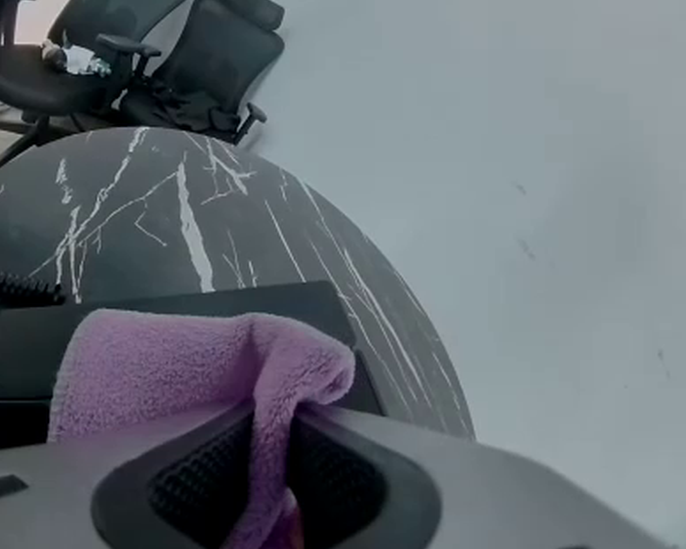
the spot at (283, 235)–the black phone at pixel (211, 300) distance	10 inches
nearest to cam (the purple cloth at pixel (172, 369)|the black phone at pixel (211, 300))	the purple cloth
depth reading for the spot at (230, 329)	4 inches
the spot at (495, 106) camera distance	25 inches
the spot at (283, 235) camera depth	14 inches
line length the purple cloth at pixel (172, 369) to the spot at (495, 106)	34 inches
